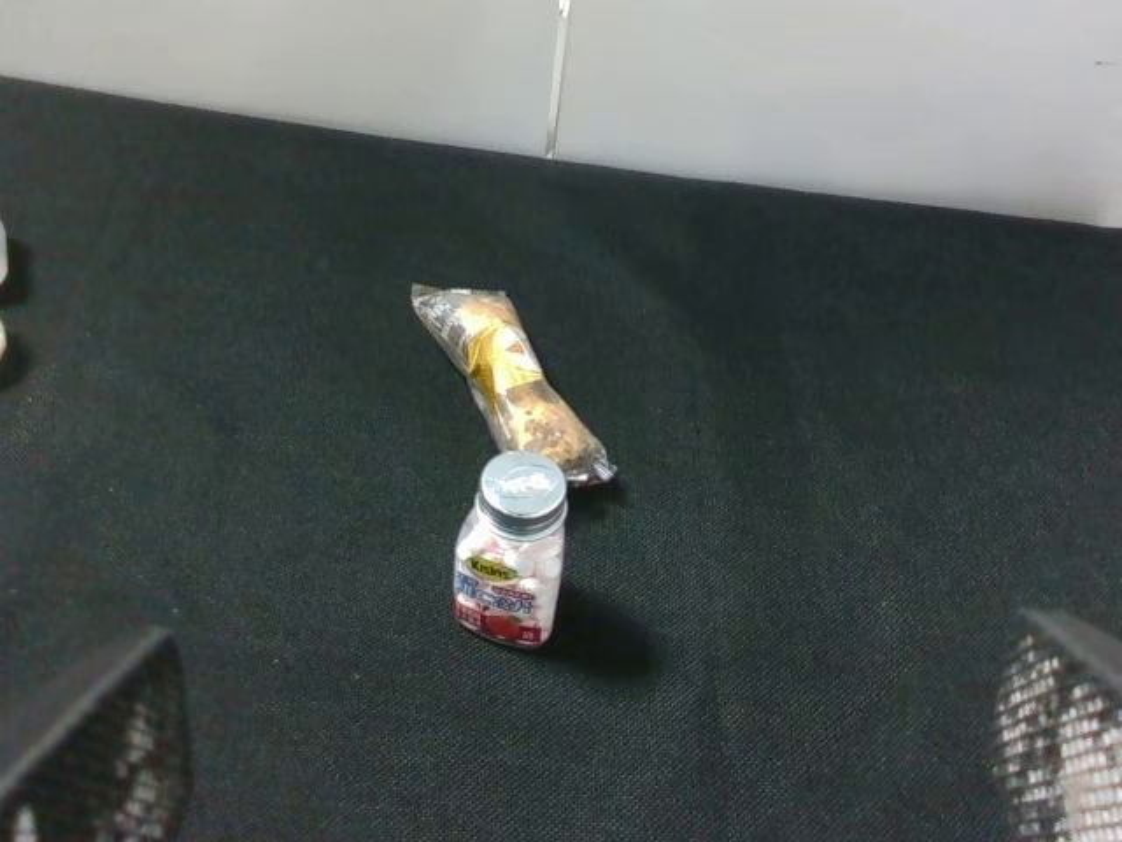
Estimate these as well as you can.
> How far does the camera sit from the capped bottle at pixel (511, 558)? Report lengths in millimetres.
About 385 mm
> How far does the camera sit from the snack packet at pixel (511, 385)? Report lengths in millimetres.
About 473 mm
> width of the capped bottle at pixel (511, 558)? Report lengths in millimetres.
About 41 mm
